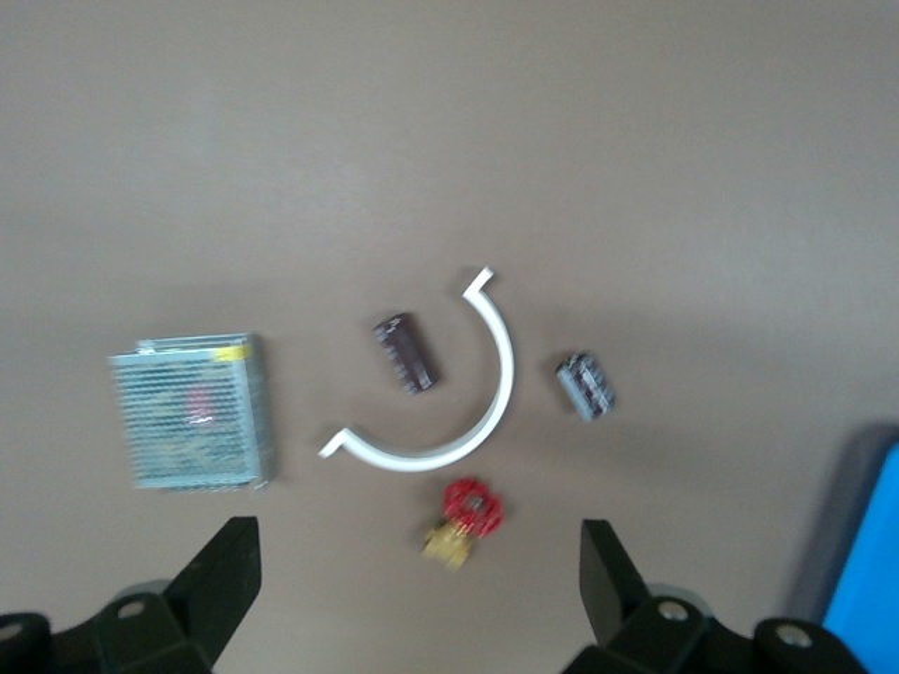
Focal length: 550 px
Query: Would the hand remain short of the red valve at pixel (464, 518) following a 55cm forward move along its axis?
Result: no
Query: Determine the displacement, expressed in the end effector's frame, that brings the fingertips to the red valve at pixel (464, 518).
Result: 0.018m right / 0.099m down / 0.256m forward
